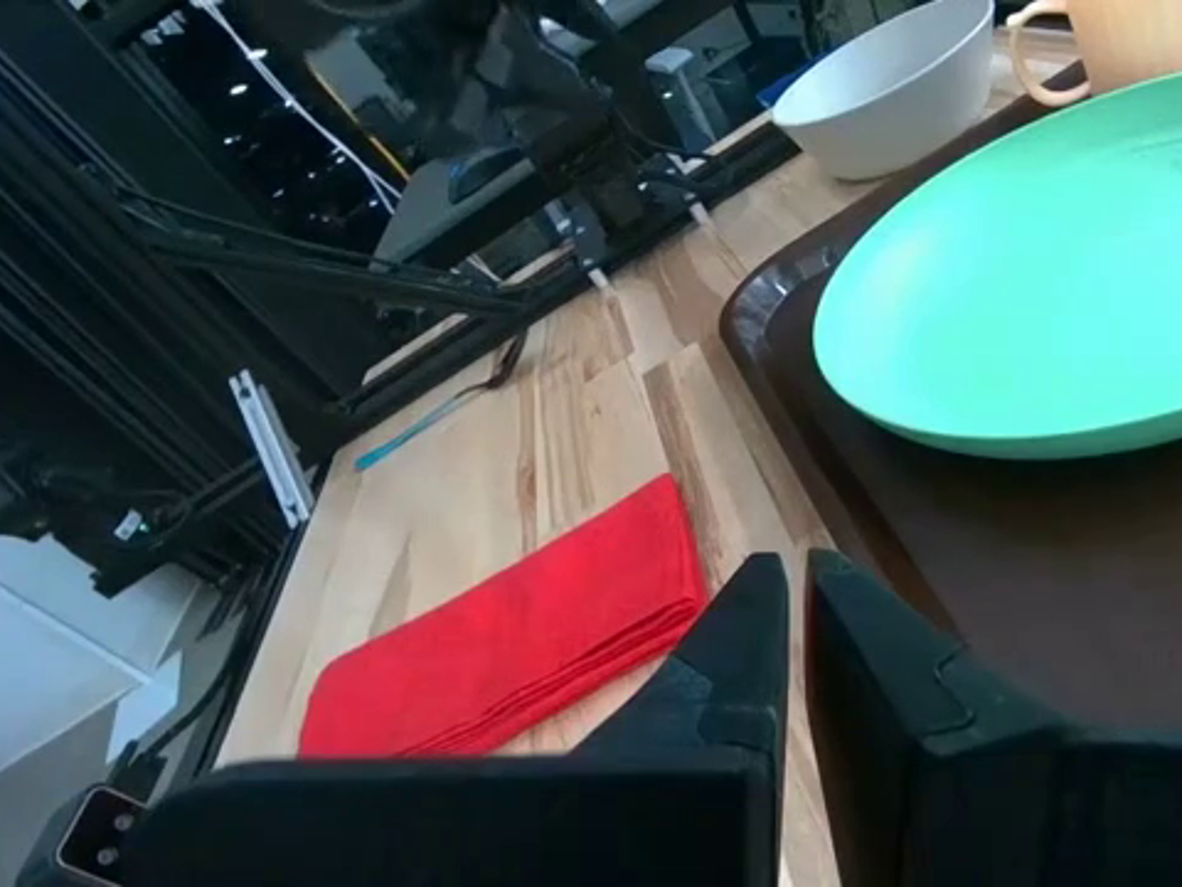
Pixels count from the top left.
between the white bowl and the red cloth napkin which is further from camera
the white bowl
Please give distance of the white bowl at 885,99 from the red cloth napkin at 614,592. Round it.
37cm
